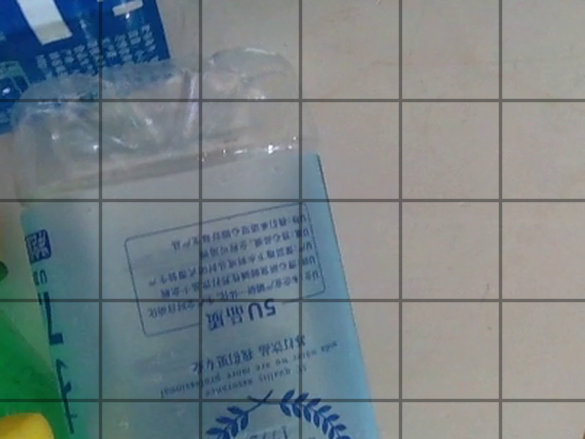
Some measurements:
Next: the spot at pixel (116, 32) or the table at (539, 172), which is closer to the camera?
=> The spot at pixel (116, 32).
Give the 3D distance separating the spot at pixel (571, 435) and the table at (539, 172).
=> 78 mm.
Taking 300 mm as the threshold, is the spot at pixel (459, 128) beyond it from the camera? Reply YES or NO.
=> NO.
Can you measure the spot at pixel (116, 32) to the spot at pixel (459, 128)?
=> 102 mm.
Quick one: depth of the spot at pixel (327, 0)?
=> 165 mm.
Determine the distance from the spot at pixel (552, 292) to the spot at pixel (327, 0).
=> 108 mm.
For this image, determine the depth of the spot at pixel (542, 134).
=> 171 mm.
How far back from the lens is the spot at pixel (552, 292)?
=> 166 mm.
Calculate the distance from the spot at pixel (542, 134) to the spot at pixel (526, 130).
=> 5 mm.
